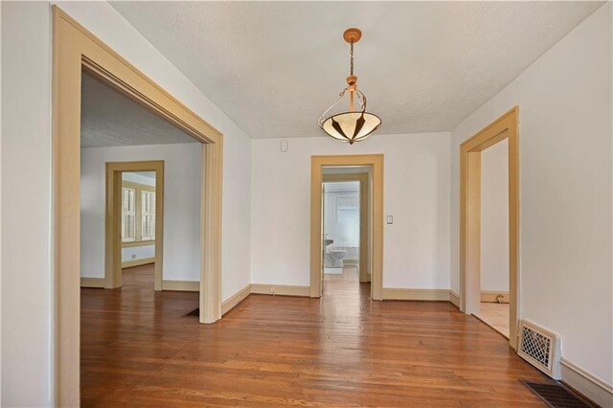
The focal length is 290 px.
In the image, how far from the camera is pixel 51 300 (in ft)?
4.62

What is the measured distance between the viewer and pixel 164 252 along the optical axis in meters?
4.90

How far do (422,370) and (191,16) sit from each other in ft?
10.1

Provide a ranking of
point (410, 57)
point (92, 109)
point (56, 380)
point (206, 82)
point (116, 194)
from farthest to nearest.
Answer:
point (116, 194) → point (92, 109) → point (206, 82) → point (410, 57) → point (56, 380)

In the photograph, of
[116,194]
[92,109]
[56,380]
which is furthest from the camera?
[116,194]

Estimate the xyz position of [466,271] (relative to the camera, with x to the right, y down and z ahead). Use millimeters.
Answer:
(2072, 872, 3684)

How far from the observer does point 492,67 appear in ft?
8.01

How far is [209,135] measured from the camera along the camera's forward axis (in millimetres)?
3174

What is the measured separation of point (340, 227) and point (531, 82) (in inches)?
238

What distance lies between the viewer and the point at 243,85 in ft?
9.25

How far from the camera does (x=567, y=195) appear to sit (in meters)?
2.04

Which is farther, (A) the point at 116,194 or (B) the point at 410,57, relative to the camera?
(A) the point at 116,194

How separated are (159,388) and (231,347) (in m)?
0.73

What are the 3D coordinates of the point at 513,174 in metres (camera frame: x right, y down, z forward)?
(1.91, -0.27, 2.63)

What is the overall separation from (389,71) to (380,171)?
204 centimetres

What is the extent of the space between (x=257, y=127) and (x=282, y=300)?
2.57 meters

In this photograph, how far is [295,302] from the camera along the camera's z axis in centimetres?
420

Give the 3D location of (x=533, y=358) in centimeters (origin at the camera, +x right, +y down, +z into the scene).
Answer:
(185, 126, 232)

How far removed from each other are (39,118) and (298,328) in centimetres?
278

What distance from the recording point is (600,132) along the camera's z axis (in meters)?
1.80

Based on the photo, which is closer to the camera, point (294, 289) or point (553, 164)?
point (553, 164)

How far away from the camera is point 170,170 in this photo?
4965 millimetres
